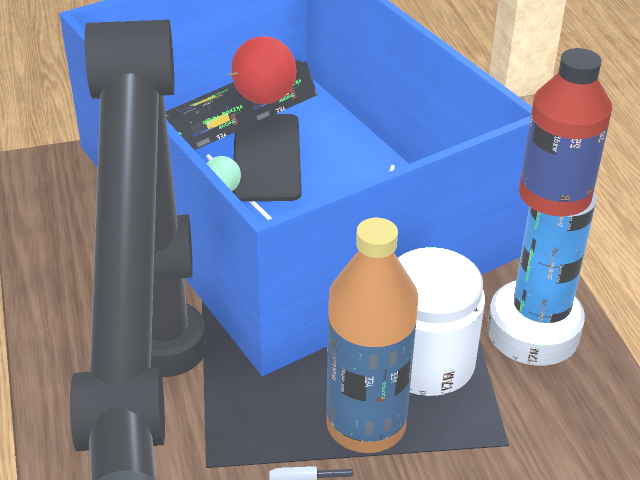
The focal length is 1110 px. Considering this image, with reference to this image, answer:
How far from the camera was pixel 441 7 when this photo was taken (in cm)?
310.4

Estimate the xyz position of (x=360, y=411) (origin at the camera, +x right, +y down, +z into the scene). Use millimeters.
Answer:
(33, 138, 889)

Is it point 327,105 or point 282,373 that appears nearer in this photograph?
point 282,373

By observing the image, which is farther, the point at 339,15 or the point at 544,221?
the point at 339,15

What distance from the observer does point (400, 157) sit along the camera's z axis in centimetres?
122.4

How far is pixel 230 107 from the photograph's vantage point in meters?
1.194

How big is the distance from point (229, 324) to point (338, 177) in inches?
10.07

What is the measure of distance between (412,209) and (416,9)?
7.297 feet

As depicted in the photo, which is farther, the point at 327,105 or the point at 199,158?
the point at 327,105

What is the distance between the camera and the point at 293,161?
1196 millimetres

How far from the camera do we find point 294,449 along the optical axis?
3.035 ft

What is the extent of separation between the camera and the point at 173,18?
119.5 cm

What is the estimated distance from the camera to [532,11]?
260.8 cm

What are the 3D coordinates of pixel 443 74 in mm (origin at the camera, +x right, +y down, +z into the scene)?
(122, -164, 1096)

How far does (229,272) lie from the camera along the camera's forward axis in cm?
96.1

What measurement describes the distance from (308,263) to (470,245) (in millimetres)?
192

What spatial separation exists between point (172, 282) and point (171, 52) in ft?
0.740
